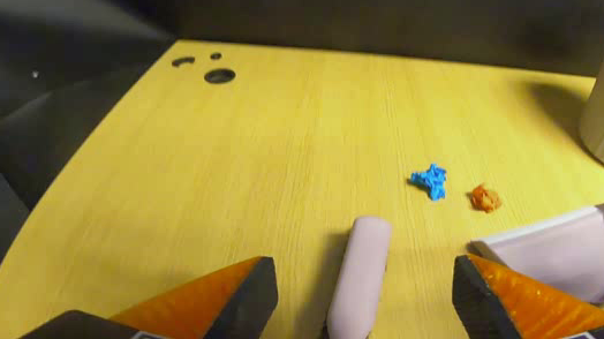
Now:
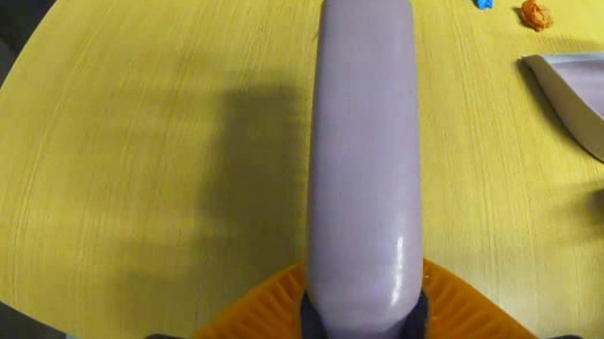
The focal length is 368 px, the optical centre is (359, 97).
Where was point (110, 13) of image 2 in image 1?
[107, 199]
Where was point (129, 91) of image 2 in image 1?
[128, 276]
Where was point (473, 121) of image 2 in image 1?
[422, 309]
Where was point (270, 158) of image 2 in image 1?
out of view
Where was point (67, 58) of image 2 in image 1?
[71, 234]
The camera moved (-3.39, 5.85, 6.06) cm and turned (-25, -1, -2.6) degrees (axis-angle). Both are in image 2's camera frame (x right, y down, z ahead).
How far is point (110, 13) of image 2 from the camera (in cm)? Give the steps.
Same point in image 1: (107, 199)
Lens distortion: too large to triangulate
Estimated depth ≈ 29.4 cm
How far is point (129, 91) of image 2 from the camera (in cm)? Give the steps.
Same point in image 1: (128, 276)
Lens distortion: too large to triangulate
Estimated depth ≈ 25.0 cm
